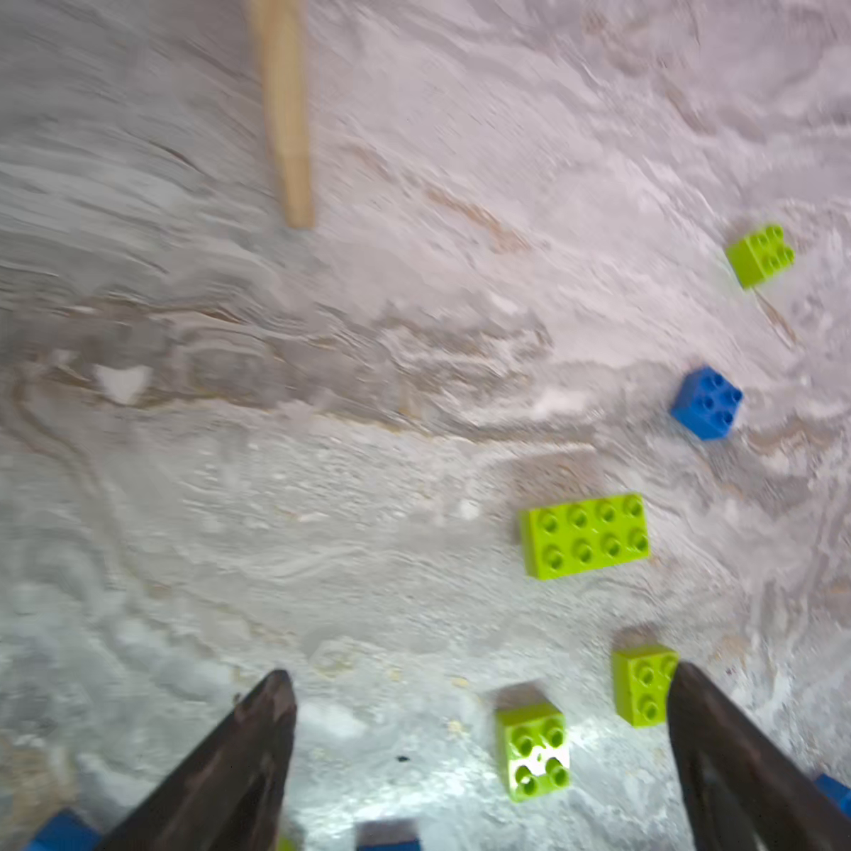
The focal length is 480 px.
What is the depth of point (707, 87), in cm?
36.9
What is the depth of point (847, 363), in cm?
36.7
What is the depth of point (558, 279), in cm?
30.4
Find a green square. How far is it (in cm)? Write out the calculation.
Pixel: (532, 749)
Endpoints: (499, 758), (567, 746)
Size in the image = sqrt((567 - 499)^2 + (758 - 746)^2) = 69 px
Physical size ≈ 3.4 cm
Distance from the camera = focal length * physical size / size in the image = 480 * 3.4 / 69 = 23.7 cm
